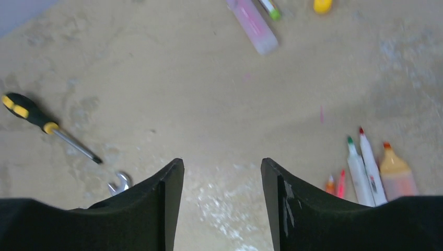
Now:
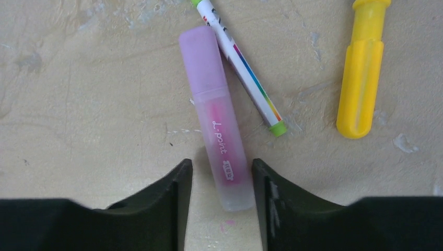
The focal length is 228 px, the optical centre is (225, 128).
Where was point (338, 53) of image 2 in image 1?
out of view
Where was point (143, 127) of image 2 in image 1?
[199, 25]
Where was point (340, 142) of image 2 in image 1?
[317, 19]
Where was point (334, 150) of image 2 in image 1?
[313, 24]
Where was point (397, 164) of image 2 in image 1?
[354, 28]
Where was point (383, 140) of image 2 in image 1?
[344, 15]
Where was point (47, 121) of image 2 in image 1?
[145, 29]
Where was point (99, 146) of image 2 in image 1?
[173, 40]
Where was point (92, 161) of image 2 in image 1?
[168, 49]
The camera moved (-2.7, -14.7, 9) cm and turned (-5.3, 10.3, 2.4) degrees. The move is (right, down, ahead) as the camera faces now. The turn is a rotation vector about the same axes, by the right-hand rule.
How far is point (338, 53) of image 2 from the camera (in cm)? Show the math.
In image 1: out of view, so can't triangulate
Depth ≈ 14.4 cm
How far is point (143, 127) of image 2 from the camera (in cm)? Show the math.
In image 1: (199, 25)
Lens distortion: small
Corrected for the turn = (199, 25) rotated by (5.3, -10.3, -2.4) degrees = (148, -4)
Disparity in y = -4 − 127 = -131 px
Pixels from centre = -4 − 128 = -132 px
Depth = (focal length × move down − pixels from centre × move ahead) / disparity = (228 × (-14.7) − (-132) × 9) / (-131) = (-3351.6 − (-1188)) / (-131) = -2163.6 / (-131) = 16.5 cm
